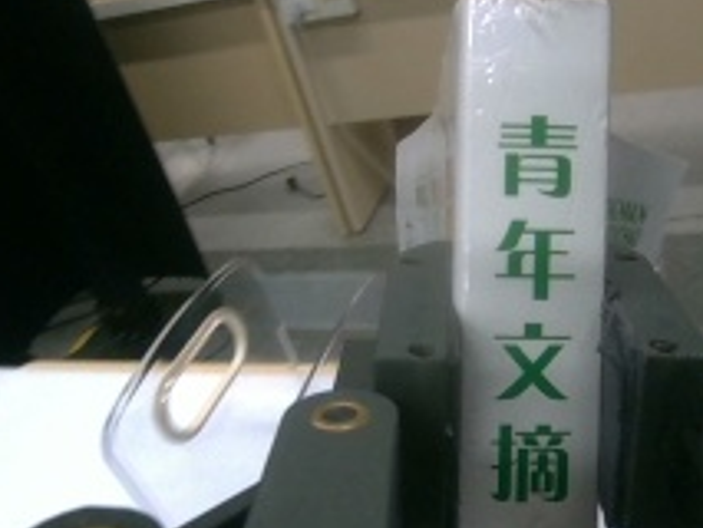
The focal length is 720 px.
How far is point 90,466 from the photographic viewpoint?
54.3 centimetres

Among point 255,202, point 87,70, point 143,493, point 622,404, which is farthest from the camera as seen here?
point 255,202

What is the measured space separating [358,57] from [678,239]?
0.81 meters

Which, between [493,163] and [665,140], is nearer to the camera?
[493,163]

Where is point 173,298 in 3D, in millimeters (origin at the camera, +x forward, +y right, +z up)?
(1790, -418, -82)

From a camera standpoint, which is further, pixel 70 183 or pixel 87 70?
pixel 70 183

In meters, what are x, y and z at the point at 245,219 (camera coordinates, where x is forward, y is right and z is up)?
(2.116, -0.294, 0.129)

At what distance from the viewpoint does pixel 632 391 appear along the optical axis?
7.5 centimetres

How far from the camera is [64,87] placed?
1.44 metres

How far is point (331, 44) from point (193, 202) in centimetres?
89.8

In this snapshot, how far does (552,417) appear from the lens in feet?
0.28

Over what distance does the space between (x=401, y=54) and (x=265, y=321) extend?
3.940ft

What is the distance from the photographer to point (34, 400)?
628 mm

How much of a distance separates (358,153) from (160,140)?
0.51 m

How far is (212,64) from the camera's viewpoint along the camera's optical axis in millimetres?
1709

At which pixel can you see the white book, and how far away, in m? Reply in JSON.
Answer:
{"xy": [536, 183], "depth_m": 0.085}

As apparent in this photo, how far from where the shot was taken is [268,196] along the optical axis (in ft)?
7.18

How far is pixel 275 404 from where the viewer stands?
532mm
